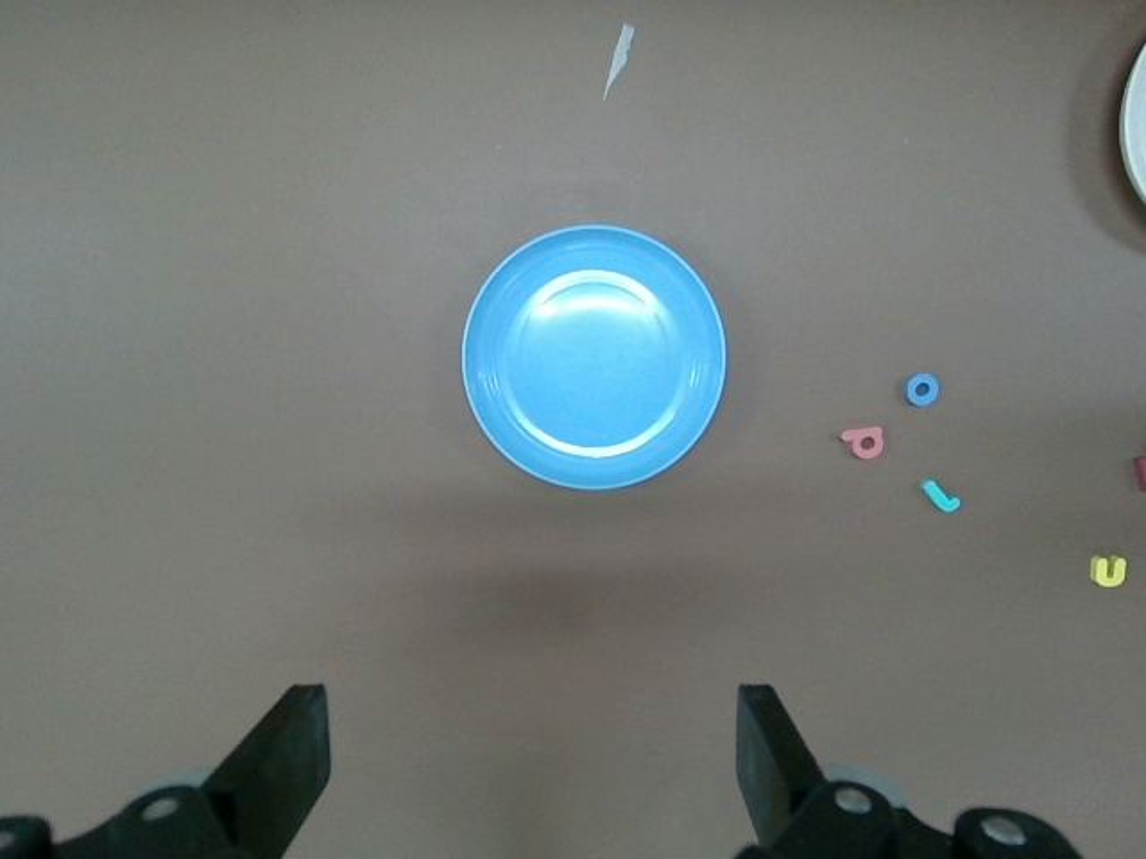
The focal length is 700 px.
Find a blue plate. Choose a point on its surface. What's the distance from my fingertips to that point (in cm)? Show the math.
Where the fingertips would meet: at (535, 699), depth ~ 16.4 cm
Blue plate: at (595, 331), depth ~ 53.6 cm
Forward = object depth - fingertip depth = 53.6 - 16.4 = 37.2 cm
Right of the fingertips ~ 2.3 cm
Down from the fingertips ~ -14.4 cm
Total distance = sqrt(forward**2 + right**2 + down**2) = sqrt(37.2**2 + 2.3**2 + (-14.4)**2) = 40.0 cm
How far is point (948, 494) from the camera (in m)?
0.56
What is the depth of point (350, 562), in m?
0.57
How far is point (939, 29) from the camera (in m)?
0.51
